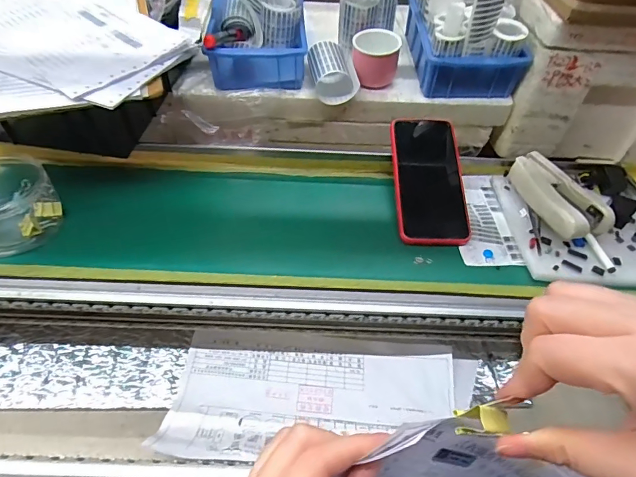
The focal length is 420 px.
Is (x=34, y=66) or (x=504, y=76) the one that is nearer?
(x=34, y=66)

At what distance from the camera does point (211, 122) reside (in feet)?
1.878

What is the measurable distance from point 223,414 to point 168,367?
0.283ft

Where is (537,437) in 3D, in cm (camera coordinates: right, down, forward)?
(9.4, 8.5, 18.0)

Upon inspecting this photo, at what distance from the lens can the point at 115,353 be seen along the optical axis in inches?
18.47

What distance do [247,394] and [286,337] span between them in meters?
0.073

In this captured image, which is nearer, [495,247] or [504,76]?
[495,247]

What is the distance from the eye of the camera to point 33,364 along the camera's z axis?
1.497 ft

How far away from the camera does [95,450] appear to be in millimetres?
412

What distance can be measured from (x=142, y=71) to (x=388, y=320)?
345mm

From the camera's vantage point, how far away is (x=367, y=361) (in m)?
0.476

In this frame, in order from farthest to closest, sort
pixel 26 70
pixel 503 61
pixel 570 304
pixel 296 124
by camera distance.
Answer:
pixel 296 124 → pixel 503 61 → pixel 26 70 → pixel 570 304

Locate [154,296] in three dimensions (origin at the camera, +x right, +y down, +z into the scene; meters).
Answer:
(-0.156, 0.056, 0.402)

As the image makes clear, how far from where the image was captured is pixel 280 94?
56.3 centimetres

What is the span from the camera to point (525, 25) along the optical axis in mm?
527

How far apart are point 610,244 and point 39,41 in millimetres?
651

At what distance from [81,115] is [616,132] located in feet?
2.236

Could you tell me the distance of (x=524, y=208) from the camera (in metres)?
0.475

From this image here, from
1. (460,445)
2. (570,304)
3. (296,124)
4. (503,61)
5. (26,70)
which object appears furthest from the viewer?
(296,124)

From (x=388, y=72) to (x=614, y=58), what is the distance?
265 mm

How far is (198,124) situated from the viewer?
0.560 meters

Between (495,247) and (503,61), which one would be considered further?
(503,61)

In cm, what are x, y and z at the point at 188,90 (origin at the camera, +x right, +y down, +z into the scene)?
(-17.2, -19.7, 55.9)
